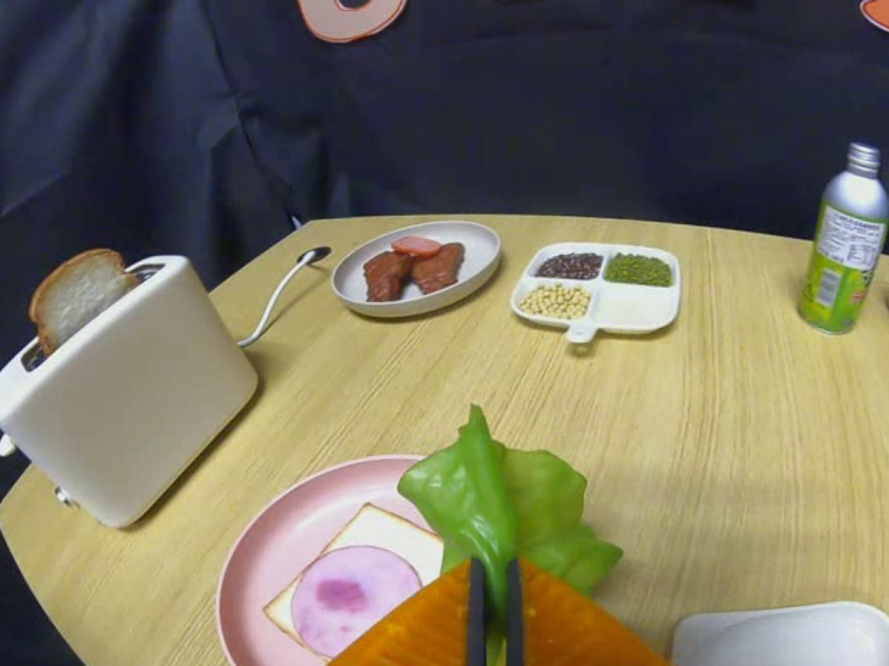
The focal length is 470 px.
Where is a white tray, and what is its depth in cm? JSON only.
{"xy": [629, 307], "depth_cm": 41.8}
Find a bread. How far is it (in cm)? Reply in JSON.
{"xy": [379, 530], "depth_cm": 24.0}
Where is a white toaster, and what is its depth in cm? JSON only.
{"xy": [111, 407], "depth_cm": 26.8}
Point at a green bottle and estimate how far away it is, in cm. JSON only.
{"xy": [852, 213], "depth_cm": 27.5}
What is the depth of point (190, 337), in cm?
32.5
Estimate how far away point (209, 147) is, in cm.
82.4
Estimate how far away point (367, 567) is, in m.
0.217
